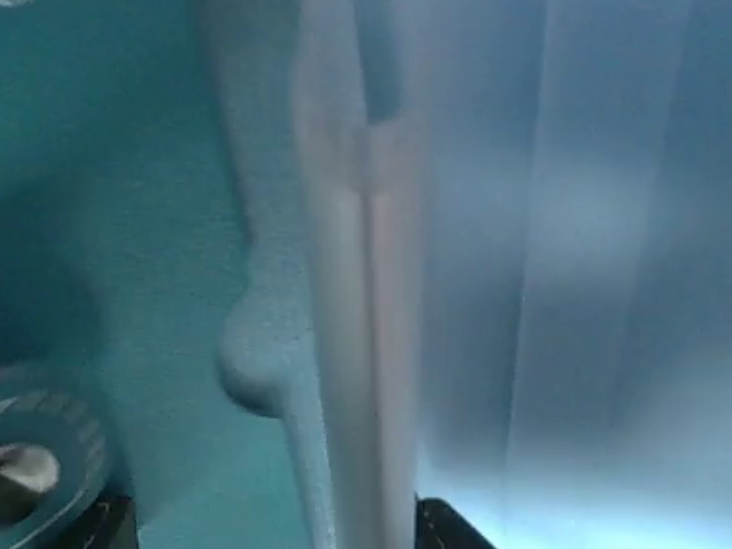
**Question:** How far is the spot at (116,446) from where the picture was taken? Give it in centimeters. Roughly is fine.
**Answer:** 8 cm

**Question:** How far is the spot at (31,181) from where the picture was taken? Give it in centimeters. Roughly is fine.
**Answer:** 7 cm

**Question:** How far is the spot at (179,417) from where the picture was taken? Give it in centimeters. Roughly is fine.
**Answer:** 9 cm

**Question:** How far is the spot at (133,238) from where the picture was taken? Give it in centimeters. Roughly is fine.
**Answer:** 7 cm

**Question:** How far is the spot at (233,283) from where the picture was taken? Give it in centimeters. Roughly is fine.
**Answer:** 8 cm

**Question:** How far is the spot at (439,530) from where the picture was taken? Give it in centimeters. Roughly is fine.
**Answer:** 8 cm

